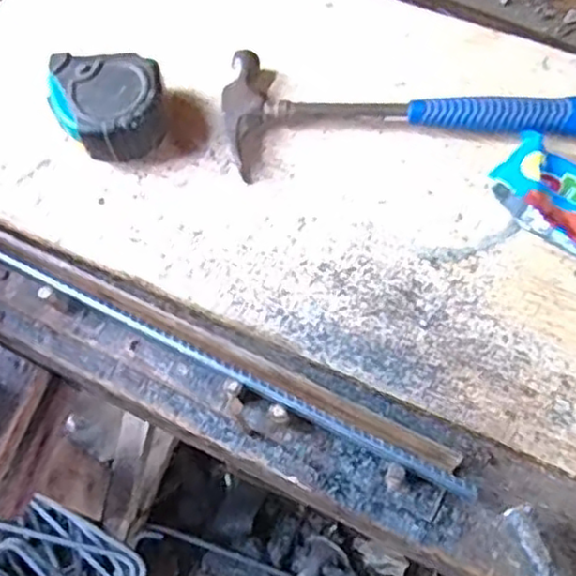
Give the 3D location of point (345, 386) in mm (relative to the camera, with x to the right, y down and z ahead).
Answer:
(38, 65, 473)

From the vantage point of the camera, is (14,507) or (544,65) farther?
(14,507)

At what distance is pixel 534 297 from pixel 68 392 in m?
0.448

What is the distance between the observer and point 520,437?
0.438m

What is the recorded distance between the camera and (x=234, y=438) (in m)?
0.468

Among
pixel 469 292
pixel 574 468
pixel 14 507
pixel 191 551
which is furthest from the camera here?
pixel 191 551

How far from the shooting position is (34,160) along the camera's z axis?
547 millimetres

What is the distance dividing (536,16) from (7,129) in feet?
1.647

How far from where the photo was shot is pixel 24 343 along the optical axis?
51.4 centimetres

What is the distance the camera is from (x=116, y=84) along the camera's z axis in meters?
0.510

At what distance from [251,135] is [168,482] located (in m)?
0.902

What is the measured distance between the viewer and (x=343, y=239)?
19.75 inches

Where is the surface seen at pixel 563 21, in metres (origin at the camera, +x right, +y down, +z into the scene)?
(0.269, -0.261, 0.695)

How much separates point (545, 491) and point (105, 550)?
2.811ft

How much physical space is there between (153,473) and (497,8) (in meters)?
0.901

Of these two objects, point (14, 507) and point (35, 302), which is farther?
point (14, 507)

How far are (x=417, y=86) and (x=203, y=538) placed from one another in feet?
2.984

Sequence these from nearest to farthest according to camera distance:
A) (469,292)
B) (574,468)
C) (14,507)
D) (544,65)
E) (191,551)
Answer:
(574,468) → (469,292) → (544,65) → (14,507) → (191,551)

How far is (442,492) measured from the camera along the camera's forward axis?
1.437ft

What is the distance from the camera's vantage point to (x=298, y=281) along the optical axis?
493 mm

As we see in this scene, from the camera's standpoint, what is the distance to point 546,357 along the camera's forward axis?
0.458 metres

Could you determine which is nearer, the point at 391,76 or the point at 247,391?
the point at 247,391

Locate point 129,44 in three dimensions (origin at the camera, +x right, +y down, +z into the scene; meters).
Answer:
(-0.125, -0.193, 0.574)
